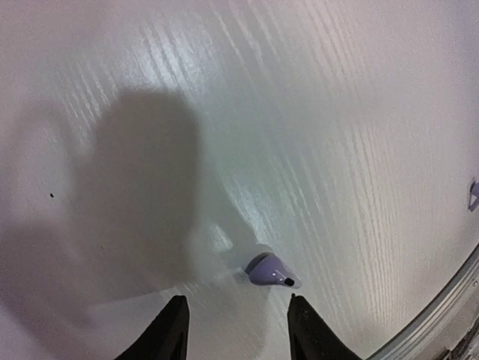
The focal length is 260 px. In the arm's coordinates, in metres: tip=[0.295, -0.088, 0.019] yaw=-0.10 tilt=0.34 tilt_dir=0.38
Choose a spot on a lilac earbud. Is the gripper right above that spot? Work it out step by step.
Lilac earbud: pixel (266, 269)
Going straight down, the gripper lands at: (225, 280)
Gap right in the picture ≈ 0.016 m
Gap up in the picture ≈ 0.008 m
Picture right, in the arm's axes = (cos(yaw), sin(yaw)) = (cos(-0.10), sin(-0.10)) = (0.995, -0.100)
Picture up, in the arm's axes = (-sin(yaw), cos(yaw)) = (0.100, 0.995)
Move = gap right × picture right + gap up × picture up = 0.016 × (0.995, -0.100) + 0.008 × (0.100, 0.995) = (0.017, 0.006) m
Target = tip + move = (0.295, -0.088) + (0.017, 0.006) = (0.312, -0.082) m
Distance to move = √(0.017² + 0.006²) = 0.018 m
Lined up (within 0.02 m)? 0.018 < 0.02, so yes
